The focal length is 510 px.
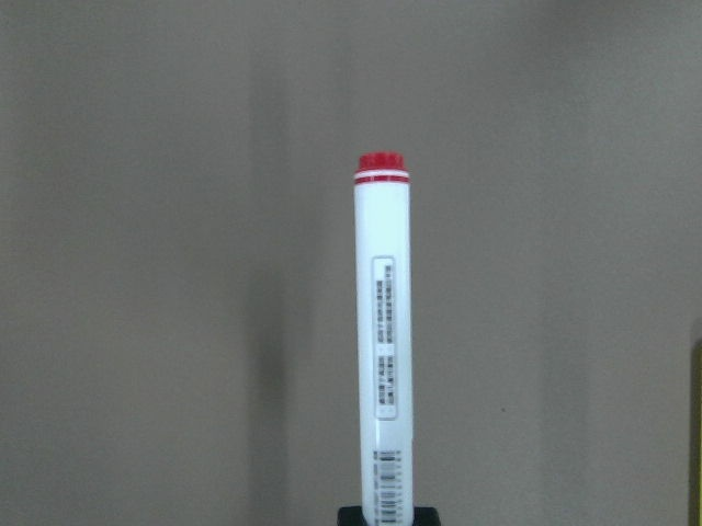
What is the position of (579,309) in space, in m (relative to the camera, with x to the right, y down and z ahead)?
(0.113, 0.022, 0.252)

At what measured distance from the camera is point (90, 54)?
0.25 metres

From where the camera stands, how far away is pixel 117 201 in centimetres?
24.9

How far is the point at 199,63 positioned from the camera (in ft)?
0.82

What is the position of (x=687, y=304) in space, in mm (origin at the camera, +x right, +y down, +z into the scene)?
(168, 19, 254)

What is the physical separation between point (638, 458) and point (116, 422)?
0.26 metres

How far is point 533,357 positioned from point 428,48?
0.16 metres

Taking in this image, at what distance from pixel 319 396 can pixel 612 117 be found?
201 millimetres

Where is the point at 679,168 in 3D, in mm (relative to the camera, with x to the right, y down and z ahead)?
(165, -49, 255)

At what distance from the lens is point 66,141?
247 mm

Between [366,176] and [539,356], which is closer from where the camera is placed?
[366,176]

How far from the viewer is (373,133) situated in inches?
9.96

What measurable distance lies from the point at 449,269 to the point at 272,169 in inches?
3.96

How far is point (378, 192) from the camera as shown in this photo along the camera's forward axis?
0.13 metres

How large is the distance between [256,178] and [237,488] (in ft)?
0.50

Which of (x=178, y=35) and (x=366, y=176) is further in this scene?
(x=178, y=35)

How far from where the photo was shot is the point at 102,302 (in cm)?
24.8

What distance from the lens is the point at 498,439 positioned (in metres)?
0.25

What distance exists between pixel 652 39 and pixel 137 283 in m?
0.28

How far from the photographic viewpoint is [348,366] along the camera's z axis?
0.25 metres
